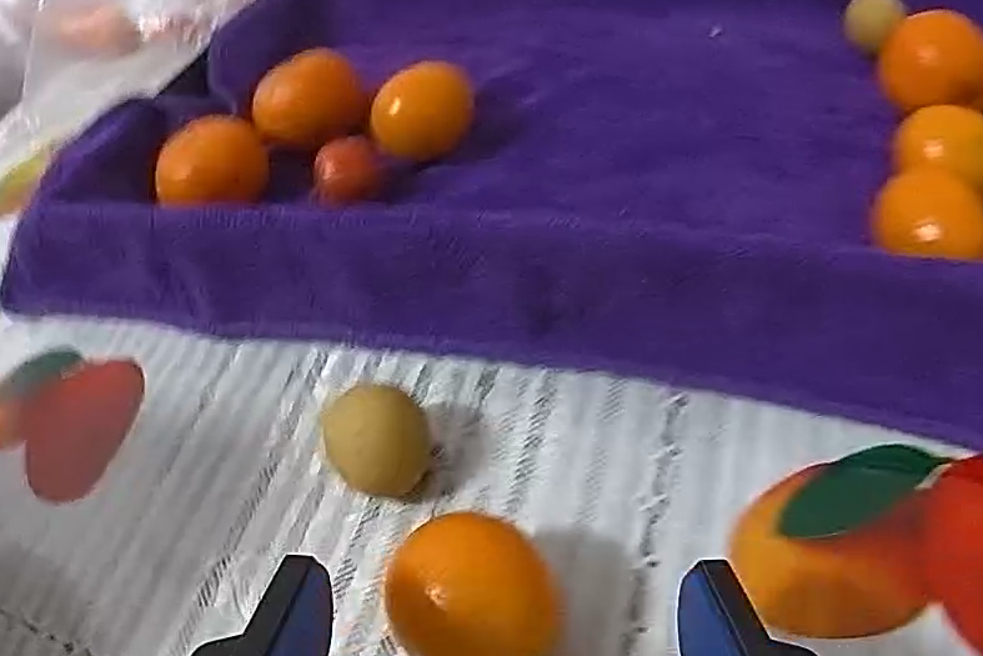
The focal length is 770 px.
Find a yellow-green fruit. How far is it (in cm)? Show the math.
Location: (372, 426)
Opposite edges: (375, 384), (375, 494)
Size in the image = 494 - 384 = 110 px
True size: about 2.4 cm
Distance from the camera = focal length * true size / size in the image = 770 * 2.4 / 110 = 16.8 cm
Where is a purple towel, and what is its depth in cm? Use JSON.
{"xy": [663, 179], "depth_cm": 22.3}
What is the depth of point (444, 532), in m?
0.135
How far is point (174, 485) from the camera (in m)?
0.187
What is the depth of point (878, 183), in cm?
20.5
